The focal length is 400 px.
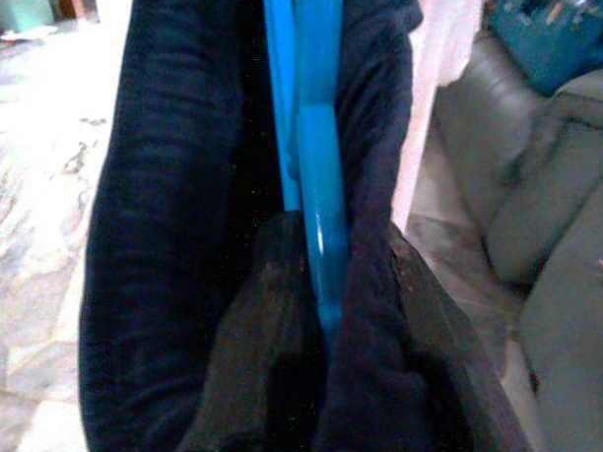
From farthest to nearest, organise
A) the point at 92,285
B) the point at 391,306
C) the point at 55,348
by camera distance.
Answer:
the point at 55,348, the point at 92,285, the point at 391,306

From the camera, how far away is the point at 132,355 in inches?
3.90

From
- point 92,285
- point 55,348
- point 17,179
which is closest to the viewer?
point 92,285

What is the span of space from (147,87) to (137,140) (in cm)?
1.8

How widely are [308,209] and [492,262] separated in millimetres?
1049

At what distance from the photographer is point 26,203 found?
1126 mm

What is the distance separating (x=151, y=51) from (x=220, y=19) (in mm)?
26

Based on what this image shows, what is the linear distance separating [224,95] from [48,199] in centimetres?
123.1

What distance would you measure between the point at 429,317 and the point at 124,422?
0.08 m

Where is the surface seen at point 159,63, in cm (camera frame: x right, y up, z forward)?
(-4.4, 5.1, 12.3)

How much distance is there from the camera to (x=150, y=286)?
107 millimetres

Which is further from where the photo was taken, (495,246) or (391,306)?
(495,246)

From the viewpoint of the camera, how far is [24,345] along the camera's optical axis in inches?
32.74

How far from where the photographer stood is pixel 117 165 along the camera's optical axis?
0.375 feet

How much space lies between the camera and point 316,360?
62mm

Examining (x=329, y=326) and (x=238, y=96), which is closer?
(x=329, y=326)

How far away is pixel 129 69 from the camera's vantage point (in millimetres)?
121

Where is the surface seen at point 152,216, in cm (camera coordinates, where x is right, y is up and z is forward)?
(-4.2, 0.3, 11.2)

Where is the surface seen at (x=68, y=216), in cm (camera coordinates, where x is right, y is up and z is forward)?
(-64.5, 2.7, 110.0)

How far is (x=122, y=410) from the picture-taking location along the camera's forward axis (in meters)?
0.10

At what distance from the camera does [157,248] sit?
0.11m

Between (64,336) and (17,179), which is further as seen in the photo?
(17,179)

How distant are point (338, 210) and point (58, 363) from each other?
3.067 ft
